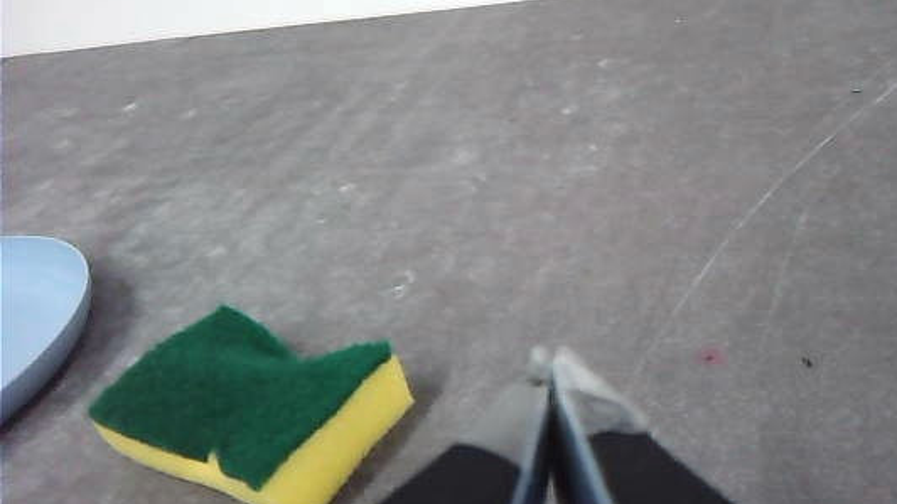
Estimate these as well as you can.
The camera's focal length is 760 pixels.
[request] Determine whether the sponge at 252,407 is wider than 0.1 meters.
[reply] No.
[request] Estimate the actual length of the sponge at 252,407.
[reply] 0.100 meters.
[request] Of the sponge at 252,407 and the plate at 37,312, which sits deeper in the scene?
[reply] The plate.
[request] How far do you reckon the sponge at 252,407 is from the plate at 37,312?
[reply] 0.209 meters.
